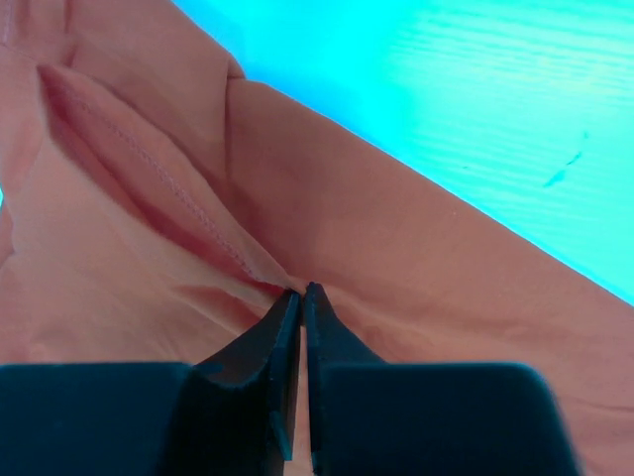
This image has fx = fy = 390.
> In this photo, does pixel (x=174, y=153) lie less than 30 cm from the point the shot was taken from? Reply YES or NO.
YES.
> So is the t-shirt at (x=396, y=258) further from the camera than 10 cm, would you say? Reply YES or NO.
YES.
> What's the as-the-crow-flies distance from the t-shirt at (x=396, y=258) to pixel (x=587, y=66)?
distance from the t-shirt at (x=396, y=258) to pixel (x=587, y=66) is roughly 10.5 cm
